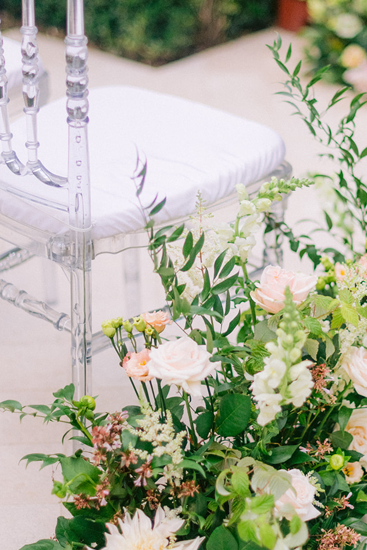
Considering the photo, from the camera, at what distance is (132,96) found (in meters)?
1.73

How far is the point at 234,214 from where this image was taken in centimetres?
247

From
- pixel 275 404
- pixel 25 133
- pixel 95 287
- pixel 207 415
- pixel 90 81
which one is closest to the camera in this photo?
pixel 275 404

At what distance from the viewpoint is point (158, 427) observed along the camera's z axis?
3.86ft

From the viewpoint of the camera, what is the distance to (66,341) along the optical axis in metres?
2.05

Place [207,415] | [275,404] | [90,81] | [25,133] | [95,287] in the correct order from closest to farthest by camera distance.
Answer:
[275,404], [207,415], [25,133], [95,287], [90,81]

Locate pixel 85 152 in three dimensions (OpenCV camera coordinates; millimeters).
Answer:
(-142, -179, 1266)

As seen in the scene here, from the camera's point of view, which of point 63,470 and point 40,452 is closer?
point 63,470

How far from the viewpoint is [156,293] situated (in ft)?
7.19

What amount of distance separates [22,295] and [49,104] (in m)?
0.40

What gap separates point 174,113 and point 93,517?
0.77 m

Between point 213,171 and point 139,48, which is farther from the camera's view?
point 139,48

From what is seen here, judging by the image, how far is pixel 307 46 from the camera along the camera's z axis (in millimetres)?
3414

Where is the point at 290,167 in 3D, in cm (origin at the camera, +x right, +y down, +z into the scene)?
(20, -21, 165)

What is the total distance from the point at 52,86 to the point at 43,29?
931 mm

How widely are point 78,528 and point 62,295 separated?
0.97m

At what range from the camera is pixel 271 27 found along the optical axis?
3.97 meters

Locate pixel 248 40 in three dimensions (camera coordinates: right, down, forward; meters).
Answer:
(0.29, -1.04, 3.82)

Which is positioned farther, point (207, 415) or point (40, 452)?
point (40, 452)

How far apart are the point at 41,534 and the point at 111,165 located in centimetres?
65

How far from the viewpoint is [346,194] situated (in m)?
2.31

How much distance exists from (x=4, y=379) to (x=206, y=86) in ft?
5.90

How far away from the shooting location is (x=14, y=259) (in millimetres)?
1701
